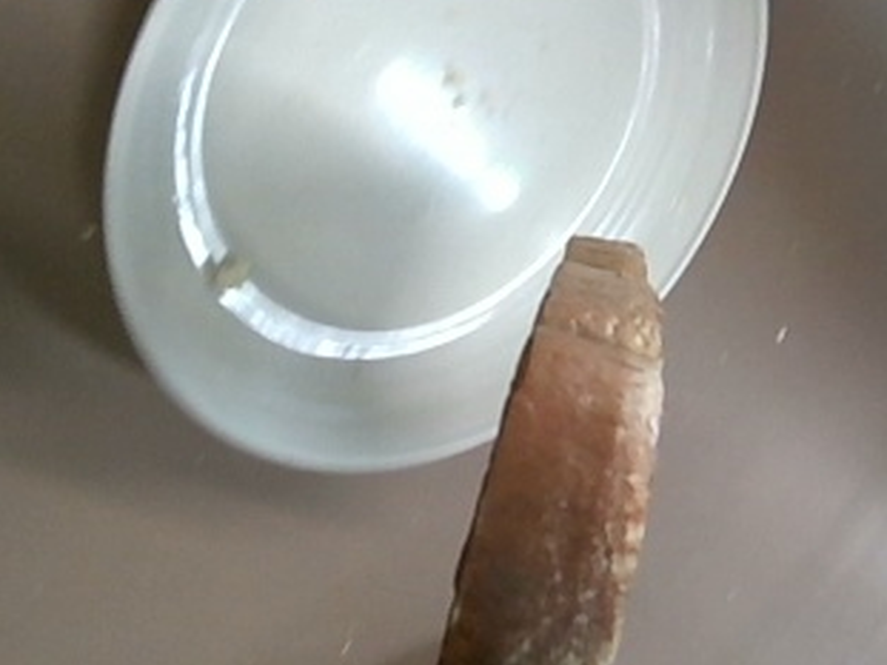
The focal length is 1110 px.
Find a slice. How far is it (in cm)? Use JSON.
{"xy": [549, 560], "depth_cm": 11.4}
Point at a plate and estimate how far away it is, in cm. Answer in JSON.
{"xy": [460, 38], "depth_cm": 29.7}
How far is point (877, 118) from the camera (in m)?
0.46
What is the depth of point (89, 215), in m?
0.26
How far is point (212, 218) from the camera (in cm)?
27.3
